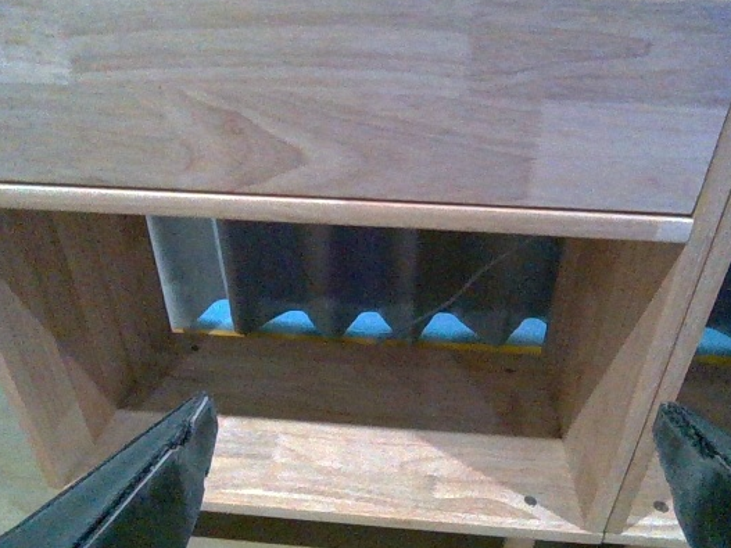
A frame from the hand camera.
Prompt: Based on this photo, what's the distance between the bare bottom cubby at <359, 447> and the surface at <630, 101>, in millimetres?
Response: Approximately 477 millimetres.

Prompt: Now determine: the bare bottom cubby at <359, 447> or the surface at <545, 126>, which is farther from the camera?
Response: The bare bottom cubby at <359, 447>.

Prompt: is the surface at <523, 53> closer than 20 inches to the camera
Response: Yes.

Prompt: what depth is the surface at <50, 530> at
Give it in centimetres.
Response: Approximately 6.7 centimetres.

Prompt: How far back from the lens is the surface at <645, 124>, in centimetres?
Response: Approximately 34.1 centimetres.

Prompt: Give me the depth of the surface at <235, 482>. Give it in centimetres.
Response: Approximately 61.2 centimetres.

